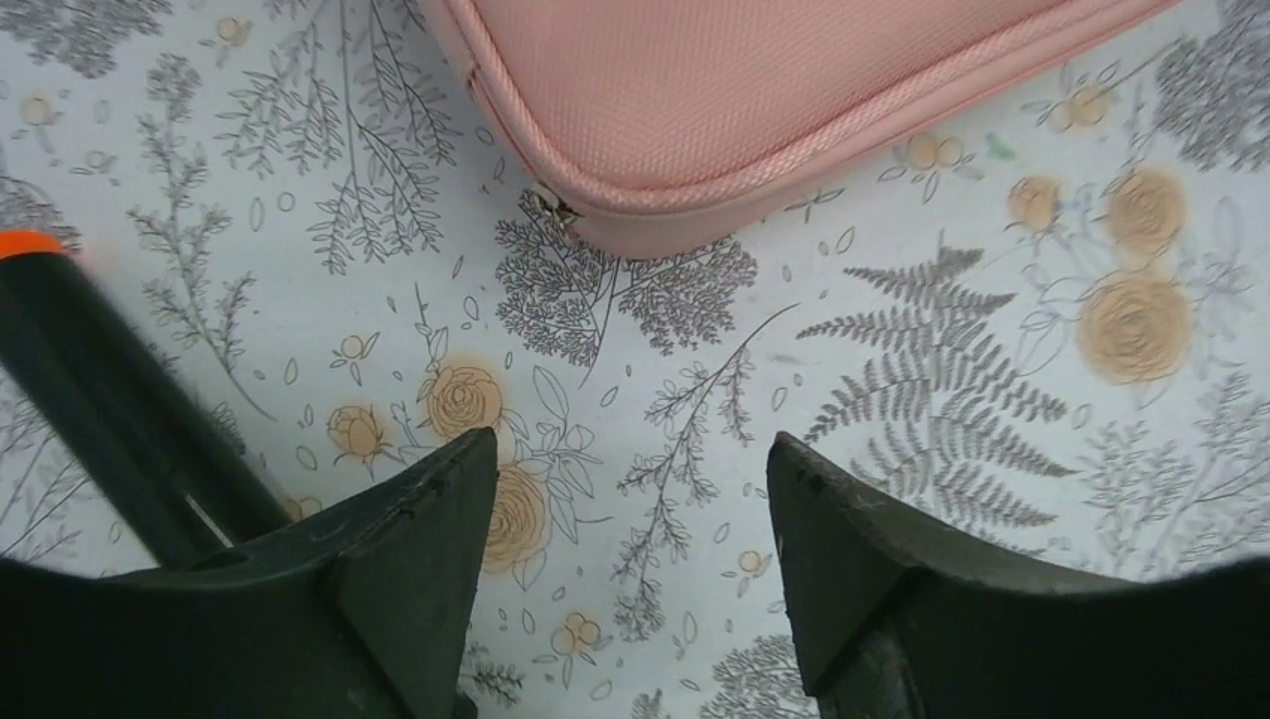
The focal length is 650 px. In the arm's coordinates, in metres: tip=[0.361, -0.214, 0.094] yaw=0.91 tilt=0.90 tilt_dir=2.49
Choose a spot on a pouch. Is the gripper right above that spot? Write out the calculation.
Pouch: pixel (680, 111)
Going straight down, the gripper lands at: (634, 424)
Offset right in the image: about 0.011 m
Offset up in the image: about 0.068 m
Image right, in the arm's axes = (cos(yaw), sin(yaw)) = (cos(0.91), sin(0.91)) = (0.614, 0.790)
Image up, in the arm's axes = (-sin(yaw), cos(yaw)) = (-0.790, 0.614)
Move = offset right * image right + offset up * image up = 0.011 * (0.614, 0.790) + 0.068 * (-0.790, 0.614) = (-0.047, 0.050) m
New position = tip + move = (0.361, -0.214) + (-0.047, 0.050) = (0.314, -0.164) m
Length of the move = sqrt((-0.047)^2 + 0.050^2) = 0.069 m
Lined up (within 0.02 m)? 0.069 >= 0.02, so no
